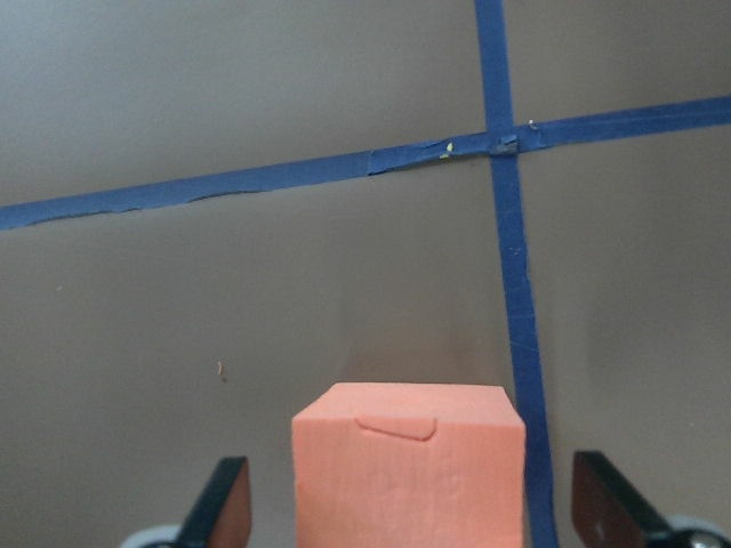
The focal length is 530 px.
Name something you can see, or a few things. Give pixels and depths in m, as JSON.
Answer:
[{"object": "block", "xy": [409, 475], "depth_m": 0.135}]

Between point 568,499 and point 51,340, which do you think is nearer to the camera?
point 568,499

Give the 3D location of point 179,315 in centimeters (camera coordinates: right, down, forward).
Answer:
(-7.4, 1.6, 21.0)

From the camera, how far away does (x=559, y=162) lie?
19.0cm

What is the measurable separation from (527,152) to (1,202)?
0.705 ft

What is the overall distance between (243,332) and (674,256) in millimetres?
159

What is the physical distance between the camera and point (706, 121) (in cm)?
18.3

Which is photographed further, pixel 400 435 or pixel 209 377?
pixel 209 377

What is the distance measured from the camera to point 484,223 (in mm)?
193

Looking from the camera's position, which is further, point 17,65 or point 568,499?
point 17,65

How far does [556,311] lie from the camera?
0.619ft

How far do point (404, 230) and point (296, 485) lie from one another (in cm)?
9.8

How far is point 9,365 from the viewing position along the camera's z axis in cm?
22.0

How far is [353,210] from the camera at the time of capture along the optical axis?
201mm

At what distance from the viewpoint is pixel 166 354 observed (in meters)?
0.210

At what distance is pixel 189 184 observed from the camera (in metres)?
0.211

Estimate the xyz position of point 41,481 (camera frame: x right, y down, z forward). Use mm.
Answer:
(-133, 84, 216)

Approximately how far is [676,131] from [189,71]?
0.604ft
